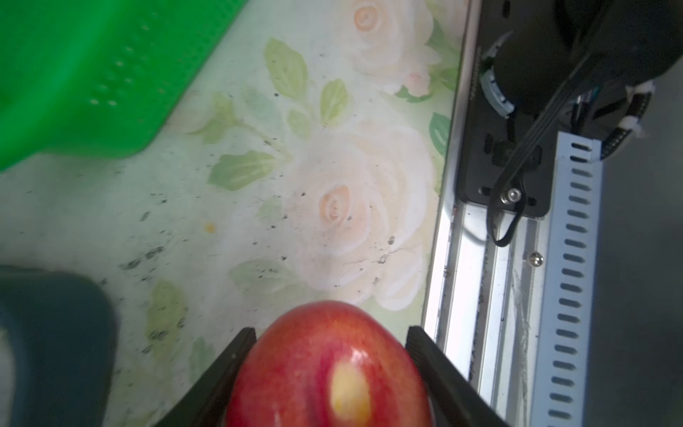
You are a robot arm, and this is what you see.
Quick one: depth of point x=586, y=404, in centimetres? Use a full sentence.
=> Point x=586, y=404 has a depth from the camera of 18.2 centimetres.
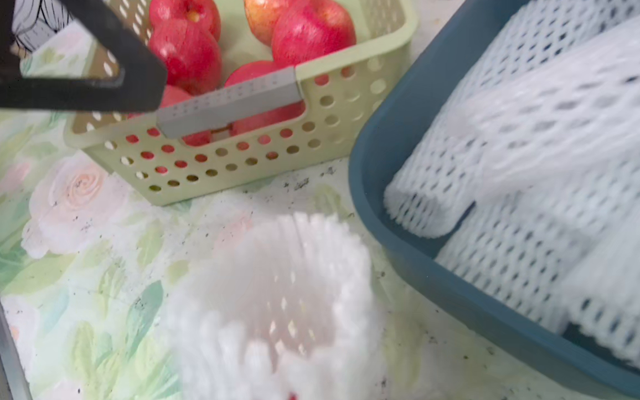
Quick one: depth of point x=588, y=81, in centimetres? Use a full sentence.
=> Point x=588, y=81 has a depth from the camera of 13.1 centimetres.
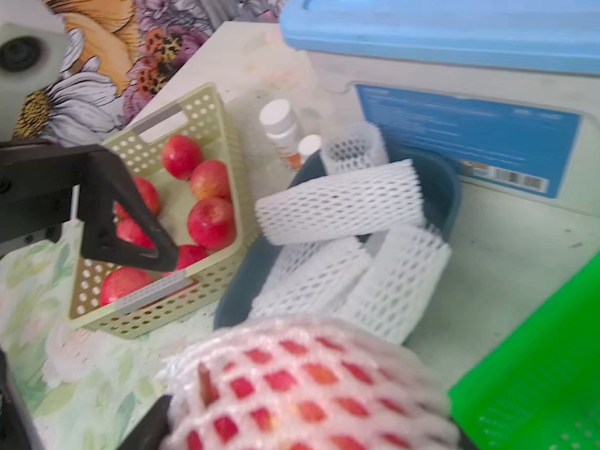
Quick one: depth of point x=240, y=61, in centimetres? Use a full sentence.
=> Point x=240, y=61 has a depth from the camera of 68.5 centimetres.
